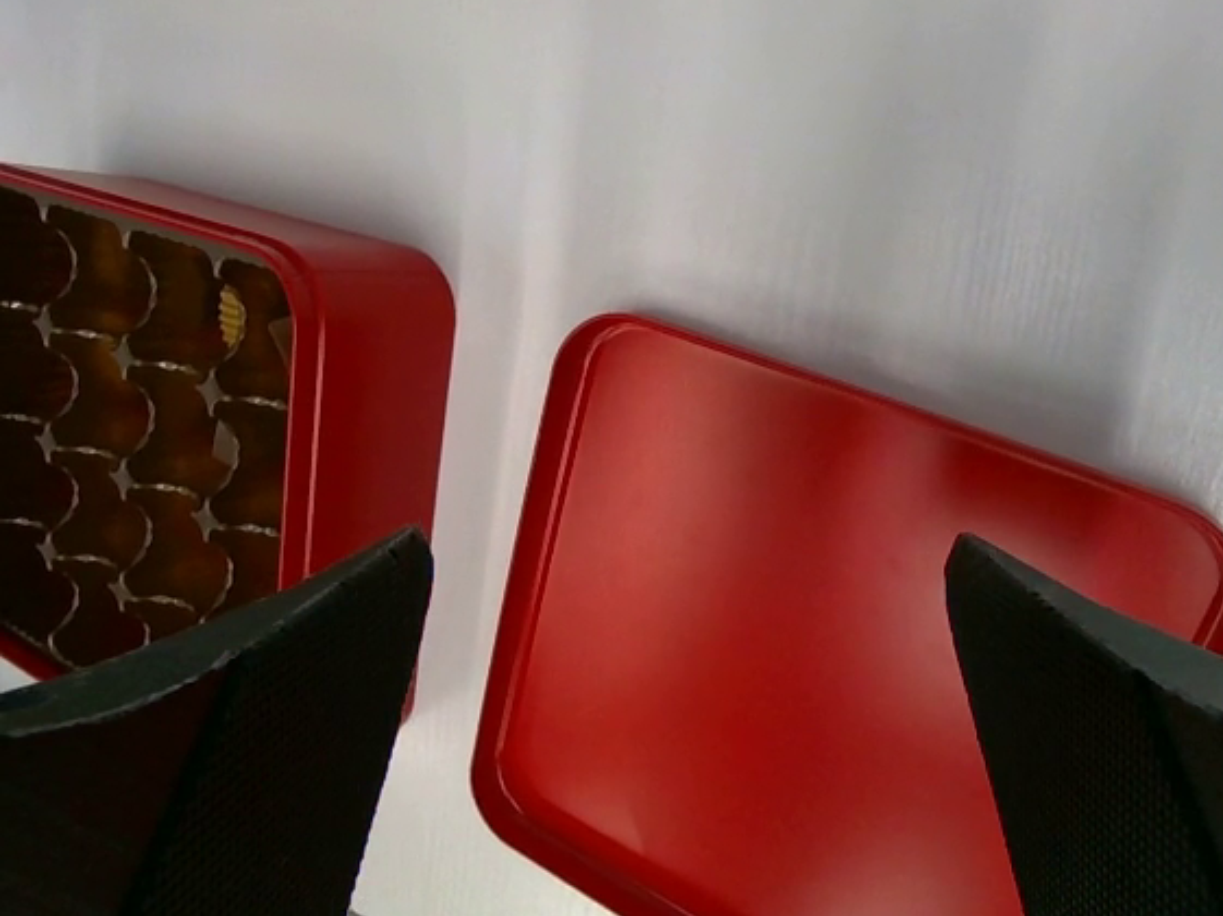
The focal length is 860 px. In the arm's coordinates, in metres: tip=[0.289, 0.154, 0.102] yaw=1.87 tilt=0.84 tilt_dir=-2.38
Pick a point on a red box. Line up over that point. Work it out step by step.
Red box: pixel (332, 461)
Where the gripper would land: (835, 474)
Error right in the image ≈ -0.134 m
Error up in the image ≈ 0.000 m
Image right, in the arm's axes = (cos(yaw), sin(yaw)) = (cos(1.87), sin(1.87)) = (-0.295, 0.956)
Image up, in the arm's axes = (-sin(yaw), cos(yaw)) = (-0.956, -0.295)
Move = error right · image right + error up · image up = -0.134 · (-0.295, 0.956) + 0.000 · (-0.956, -0.295) = (0.040, -0.128) m
Target = tip + move = (0.289, 0.154) + (0.040, -0.128) = (0.329, 0.026) m
Distance to move = √(0.040² + (-0.128)²) = 0.134 m
Lined up already (within 0.02 m)? 0.134 ≥ 0.02, so no
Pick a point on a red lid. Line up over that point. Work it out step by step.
Red lid: pixel (729, 744)
Where the gripper would land: (835, 474)
Error right in the image ≈ -0.031 m
Error up in the image ≈ -0.086 m
Image right, in the arm's axes = (cos(yaw), sin(yaw)) = (cos(1.87), sin(1.87)) = (-0.295, 0.956)
Image up, in the arm's axes = (-sin(yaw), cos(yaw)) = (-0.956, -0.295)
Move = error right · image right + error up · image up = -0.031 · (-0.295, 0.956) + (-0.086) · (-0.956, -0.295) = (0.091, -0.004) m
Target = tip + move = (0.289, 0.154) + (0.091, -0.004) = (0.380, 0.150) m
Distance to move = √(0.091² + (-0.004)²) = 0.091 m
Lined up already (within 0.02 m)? 0.091 ≥ 0.02, so no
